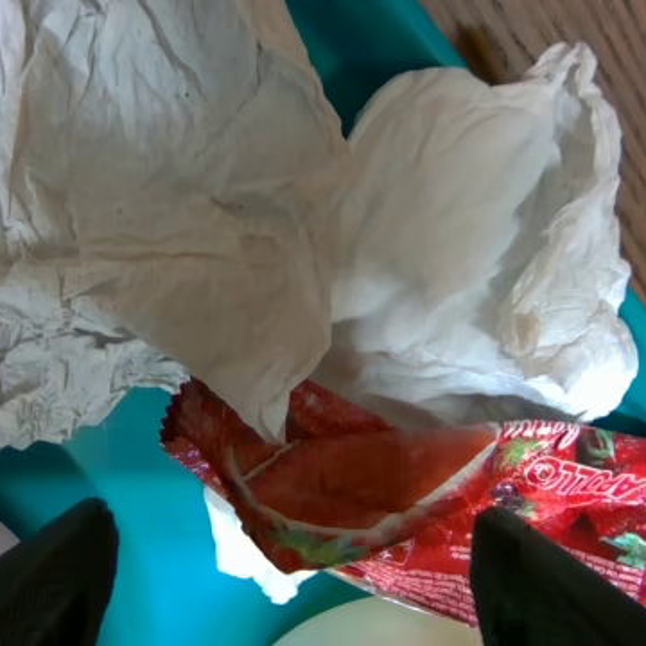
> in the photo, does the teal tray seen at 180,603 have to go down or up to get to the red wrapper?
up
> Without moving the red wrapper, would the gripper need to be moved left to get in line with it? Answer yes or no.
no
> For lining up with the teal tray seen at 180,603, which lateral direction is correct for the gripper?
left
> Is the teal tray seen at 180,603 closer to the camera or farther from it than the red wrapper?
farther
